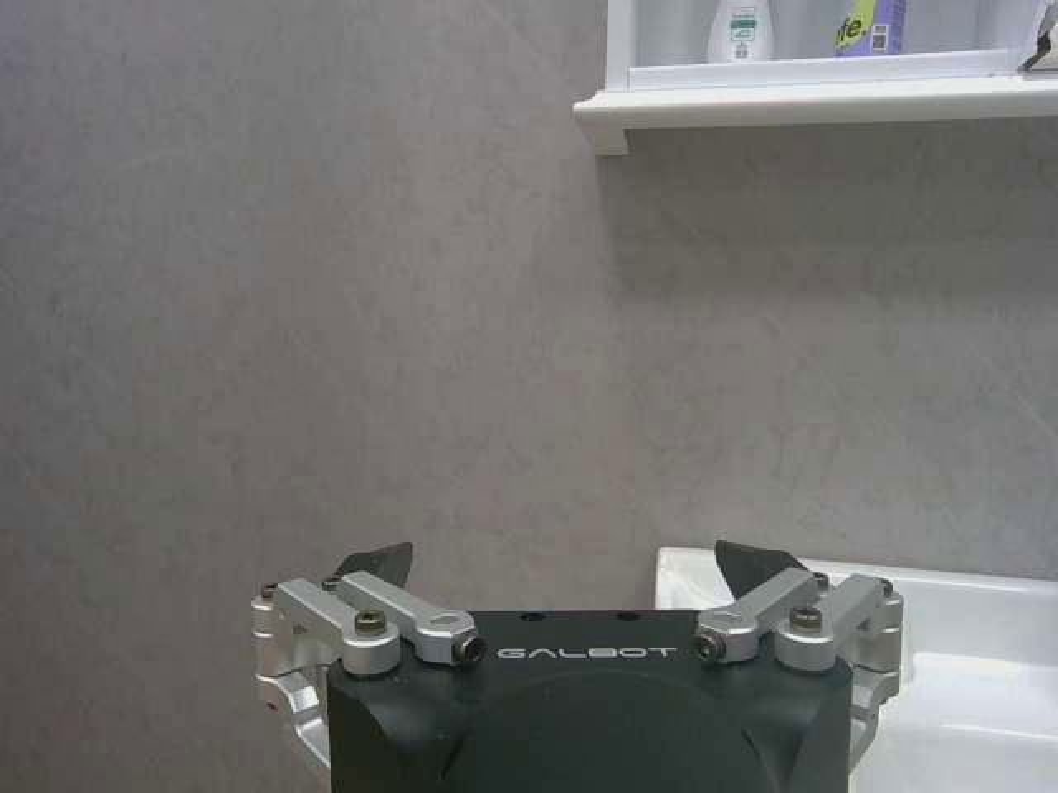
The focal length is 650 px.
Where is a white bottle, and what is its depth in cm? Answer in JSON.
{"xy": [744, 32], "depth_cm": 47.2}
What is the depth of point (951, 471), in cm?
55.7
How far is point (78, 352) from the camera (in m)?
0.72
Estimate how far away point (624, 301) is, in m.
0.59
